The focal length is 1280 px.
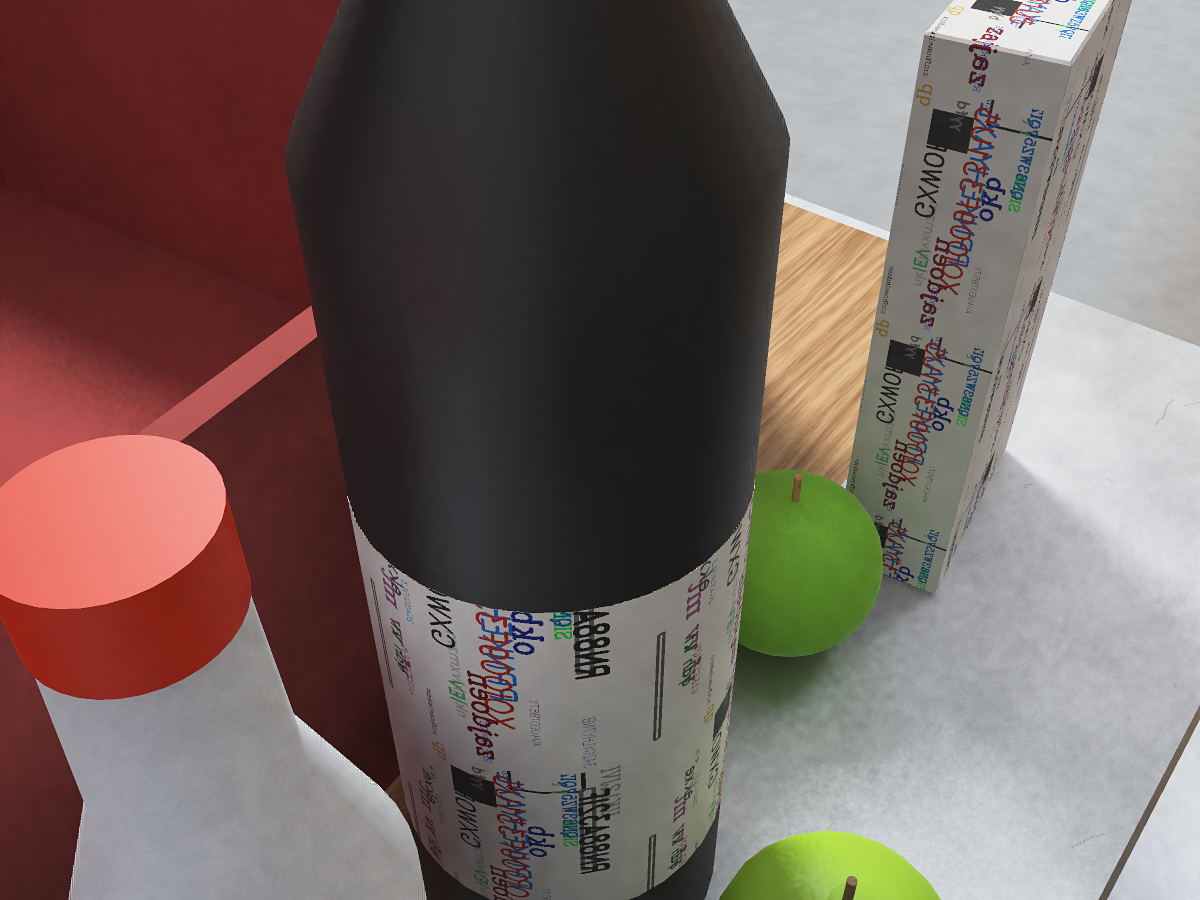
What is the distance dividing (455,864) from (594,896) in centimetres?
3.6

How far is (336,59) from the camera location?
202 millimetres

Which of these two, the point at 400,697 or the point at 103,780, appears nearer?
the point at 103,780

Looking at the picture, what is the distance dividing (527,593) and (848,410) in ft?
1.022

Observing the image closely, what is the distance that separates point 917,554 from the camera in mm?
445

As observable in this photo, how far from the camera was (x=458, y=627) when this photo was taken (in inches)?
9.95

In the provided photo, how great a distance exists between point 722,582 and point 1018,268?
153 mm

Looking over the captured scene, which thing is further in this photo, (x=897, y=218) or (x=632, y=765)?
(x=897, y=218)

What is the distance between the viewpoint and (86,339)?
22.03 inches

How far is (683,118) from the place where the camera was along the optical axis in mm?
195

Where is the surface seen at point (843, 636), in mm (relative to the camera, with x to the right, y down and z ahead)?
(78, 60, 411)

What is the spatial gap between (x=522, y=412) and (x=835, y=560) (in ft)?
0.684

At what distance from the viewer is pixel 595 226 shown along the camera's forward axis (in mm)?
192

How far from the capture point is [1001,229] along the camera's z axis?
35.5 centimetres

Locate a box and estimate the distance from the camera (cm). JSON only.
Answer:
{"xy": [973, 259], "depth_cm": 36.5}

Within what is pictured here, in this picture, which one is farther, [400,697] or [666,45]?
[400,697]

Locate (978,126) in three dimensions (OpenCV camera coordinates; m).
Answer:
(0.101, -0.086, 0.340)

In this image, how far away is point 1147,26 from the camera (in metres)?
3.011
